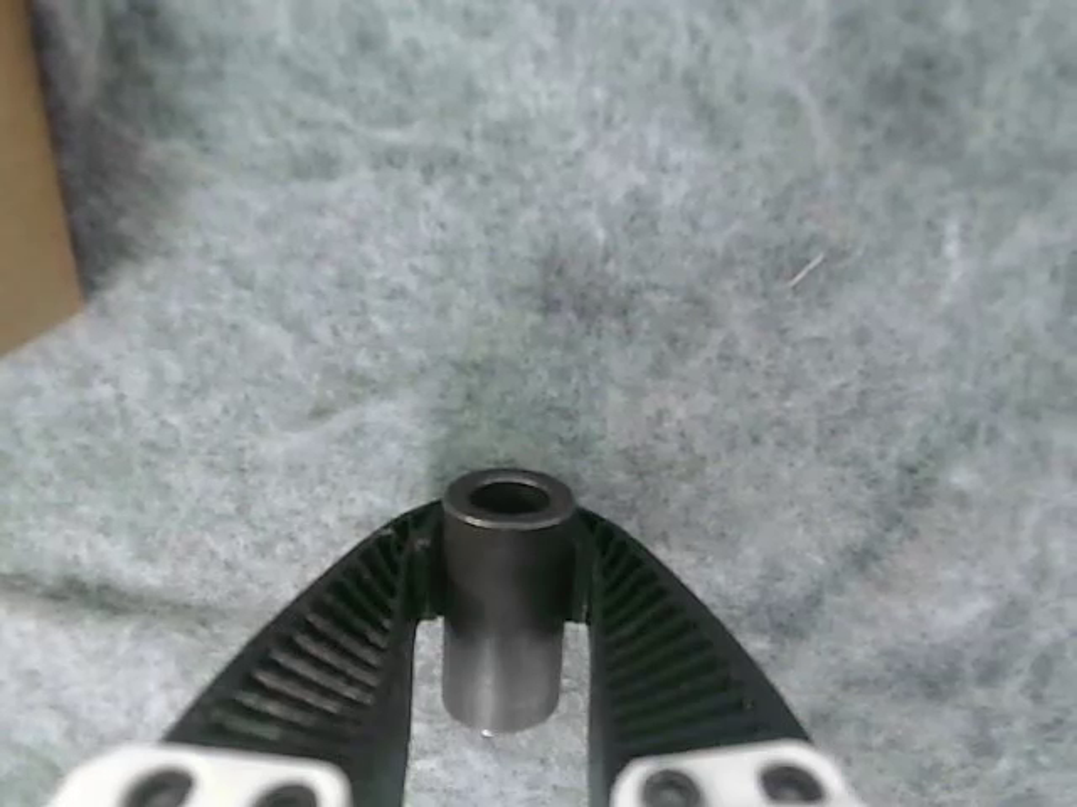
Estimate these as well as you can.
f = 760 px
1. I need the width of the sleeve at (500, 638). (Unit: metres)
Somewhere near 0.019 metres.
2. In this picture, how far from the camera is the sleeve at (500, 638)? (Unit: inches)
About 4.2 inches.
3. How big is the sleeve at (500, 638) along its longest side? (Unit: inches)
Estimated 1.5 inches.
